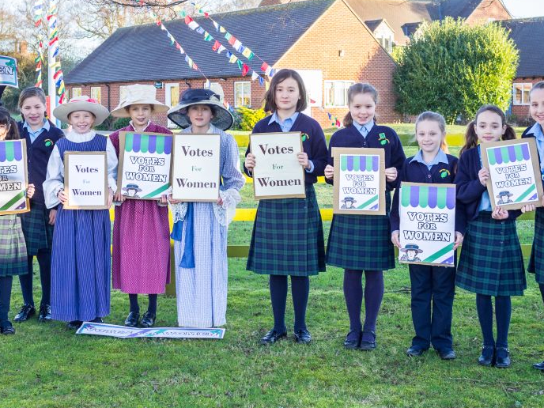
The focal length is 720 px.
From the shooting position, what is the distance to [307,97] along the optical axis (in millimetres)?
5132

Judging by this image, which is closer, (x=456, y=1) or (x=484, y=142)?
(x=484, y=142)

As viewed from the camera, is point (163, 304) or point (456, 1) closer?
point (163, 304)

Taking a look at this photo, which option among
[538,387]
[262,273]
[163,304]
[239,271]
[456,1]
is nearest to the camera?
[538,387]

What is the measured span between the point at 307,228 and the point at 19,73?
33.5 meters

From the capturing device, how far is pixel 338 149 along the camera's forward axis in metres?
4.73

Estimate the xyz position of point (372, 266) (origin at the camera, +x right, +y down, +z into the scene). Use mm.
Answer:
(650, 410, 4771)

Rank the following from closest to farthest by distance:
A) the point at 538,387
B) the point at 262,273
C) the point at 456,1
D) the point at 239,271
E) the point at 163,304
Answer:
the point at 538,387, the point at 262,273, the point at 163,304, the point at 239,271, the point at 456,1

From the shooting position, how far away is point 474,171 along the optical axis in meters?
4.54

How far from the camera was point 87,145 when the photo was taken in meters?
5.13

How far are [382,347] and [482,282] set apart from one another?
84 centimetres

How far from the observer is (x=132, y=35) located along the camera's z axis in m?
38.2

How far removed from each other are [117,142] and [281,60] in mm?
25311

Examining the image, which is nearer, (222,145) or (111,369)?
(111,369)

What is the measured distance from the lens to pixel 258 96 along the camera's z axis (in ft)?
98.1

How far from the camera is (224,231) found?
5204mm

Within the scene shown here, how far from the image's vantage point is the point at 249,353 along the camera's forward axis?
188 inches

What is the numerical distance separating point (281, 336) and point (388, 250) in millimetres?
972

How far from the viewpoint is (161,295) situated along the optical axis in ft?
21.1

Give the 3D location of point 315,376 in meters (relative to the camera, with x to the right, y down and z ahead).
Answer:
(0.25, 1.03, 4.33)

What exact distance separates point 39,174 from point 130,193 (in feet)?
2.60

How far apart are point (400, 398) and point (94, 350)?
2.04 metres

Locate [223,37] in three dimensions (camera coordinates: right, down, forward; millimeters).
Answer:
(-2006, -6858, 29679)
